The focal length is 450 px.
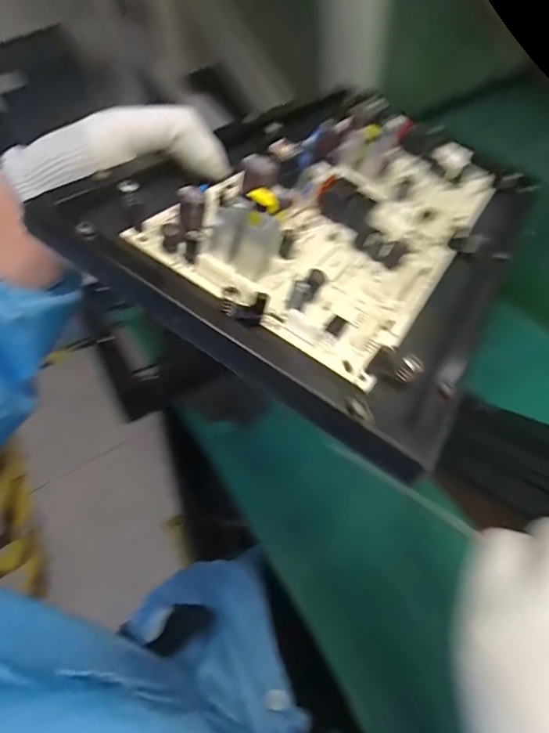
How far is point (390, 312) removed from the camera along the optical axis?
218mm

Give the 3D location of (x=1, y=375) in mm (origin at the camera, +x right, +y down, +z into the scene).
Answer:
(-176, 6, 290)

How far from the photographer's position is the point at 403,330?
21.3 centimetres

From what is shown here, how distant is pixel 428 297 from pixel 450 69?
0.585m

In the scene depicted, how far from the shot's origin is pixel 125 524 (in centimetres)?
122.3

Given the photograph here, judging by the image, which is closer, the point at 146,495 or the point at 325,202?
the point at 325,202

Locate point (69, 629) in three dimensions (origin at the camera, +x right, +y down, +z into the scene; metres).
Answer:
(-0.126, 0.162, 0.278)

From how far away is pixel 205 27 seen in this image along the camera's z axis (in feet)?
2.519

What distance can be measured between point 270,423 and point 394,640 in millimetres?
194

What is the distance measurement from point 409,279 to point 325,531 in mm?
217

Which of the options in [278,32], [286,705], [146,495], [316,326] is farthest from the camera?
[146,495]

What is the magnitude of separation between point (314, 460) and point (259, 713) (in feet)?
0.803

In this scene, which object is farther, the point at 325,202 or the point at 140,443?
the point at 140,443

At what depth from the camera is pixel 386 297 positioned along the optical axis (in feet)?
0.737

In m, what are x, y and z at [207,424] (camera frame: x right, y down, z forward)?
(-0.065, 0.057, 0.437)

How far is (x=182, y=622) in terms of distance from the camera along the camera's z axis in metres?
0.472

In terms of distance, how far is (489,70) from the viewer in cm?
65.2

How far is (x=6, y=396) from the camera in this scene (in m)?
0.298

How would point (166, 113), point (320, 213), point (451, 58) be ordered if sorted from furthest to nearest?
point (451, 58) → point (320, 213) → point (166, 113)

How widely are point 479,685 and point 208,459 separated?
30.0 cm

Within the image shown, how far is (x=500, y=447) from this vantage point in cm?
32.4

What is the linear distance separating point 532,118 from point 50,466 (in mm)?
1326

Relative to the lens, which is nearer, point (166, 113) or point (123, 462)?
point (166, 113)
